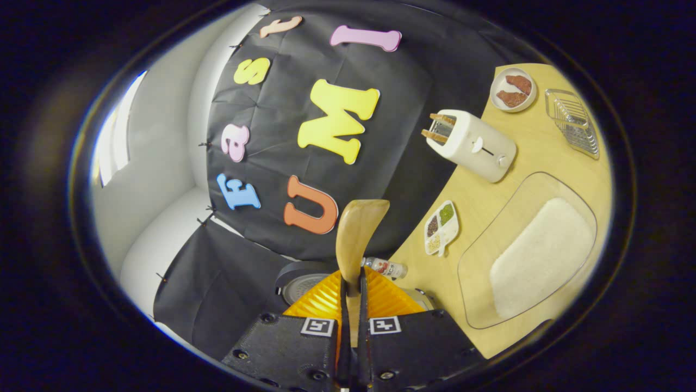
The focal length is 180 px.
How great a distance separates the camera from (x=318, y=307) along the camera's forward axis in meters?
0.081

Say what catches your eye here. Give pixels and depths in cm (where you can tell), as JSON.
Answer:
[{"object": "spoon", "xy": [355, 234], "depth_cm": 11.4}, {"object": "lid", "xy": [302, 283], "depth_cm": 34.8}, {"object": "bottle", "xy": [383, 267], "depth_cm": 61.9}, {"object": "wire chopstick holder", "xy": [573, 128]}, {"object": "small divided dish", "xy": [441, 226], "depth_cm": 52.5}, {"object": "white toaster", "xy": [473, 144], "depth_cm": 27.8}]

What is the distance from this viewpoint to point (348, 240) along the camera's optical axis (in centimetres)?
11.4

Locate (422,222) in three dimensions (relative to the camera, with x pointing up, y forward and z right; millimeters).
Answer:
(-117, 721, 321)

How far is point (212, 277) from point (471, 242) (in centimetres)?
149.9

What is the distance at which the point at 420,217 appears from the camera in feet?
2.408

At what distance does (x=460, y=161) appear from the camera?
1.065 feet

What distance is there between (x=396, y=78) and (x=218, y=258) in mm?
1609

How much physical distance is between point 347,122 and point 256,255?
0.975 m

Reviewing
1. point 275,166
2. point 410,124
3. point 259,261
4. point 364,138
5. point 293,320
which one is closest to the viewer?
point 293,320

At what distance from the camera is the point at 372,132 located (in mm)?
634

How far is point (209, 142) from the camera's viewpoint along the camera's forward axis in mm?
826

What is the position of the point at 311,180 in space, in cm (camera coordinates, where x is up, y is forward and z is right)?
(10.3, 80.4, -18.1)

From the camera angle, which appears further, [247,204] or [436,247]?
[247,204]

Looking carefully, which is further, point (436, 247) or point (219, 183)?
point (219, 183)

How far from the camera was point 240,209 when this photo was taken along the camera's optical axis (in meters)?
0.986

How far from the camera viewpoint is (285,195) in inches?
34.15

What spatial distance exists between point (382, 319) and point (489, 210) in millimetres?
442
